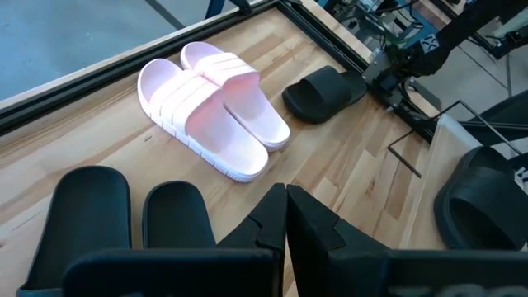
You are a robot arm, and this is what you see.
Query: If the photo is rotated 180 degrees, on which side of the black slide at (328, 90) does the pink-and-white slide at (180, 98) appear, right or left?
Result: Right.
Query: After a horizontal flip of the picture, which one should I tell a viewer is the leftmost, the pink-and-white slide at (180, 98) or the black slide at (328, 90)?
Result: The black slide.
